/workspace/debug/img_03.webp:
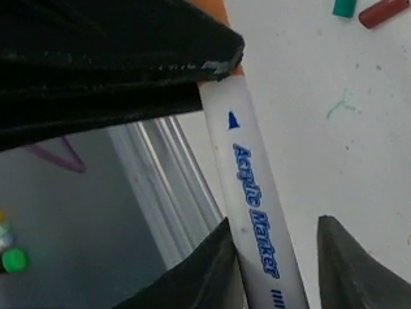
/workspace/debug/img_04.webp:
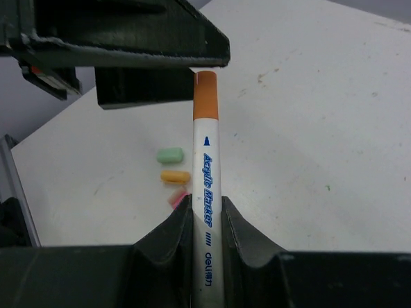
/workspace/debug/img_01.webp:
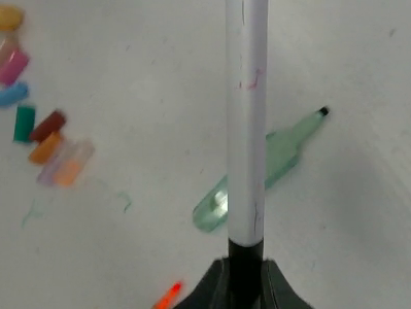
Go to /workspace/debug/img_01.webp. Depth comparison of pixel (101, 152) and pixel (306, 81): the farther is pixel (101, 152).
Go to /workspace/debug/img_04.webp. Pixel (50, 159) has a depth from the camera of 53.7 cm.
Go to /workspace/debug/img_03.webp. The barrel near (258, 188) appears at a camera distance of 12.4 cm.
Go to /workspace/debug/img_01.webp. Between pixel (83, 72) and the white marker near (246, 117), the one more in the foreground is the white marker near (246, 117).
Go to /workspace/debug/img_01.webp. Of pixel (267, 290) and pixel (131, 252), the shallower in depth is pixel (267, 290).
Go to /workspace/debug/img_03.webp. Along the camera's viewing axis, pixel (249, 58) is 38.6 cm out.
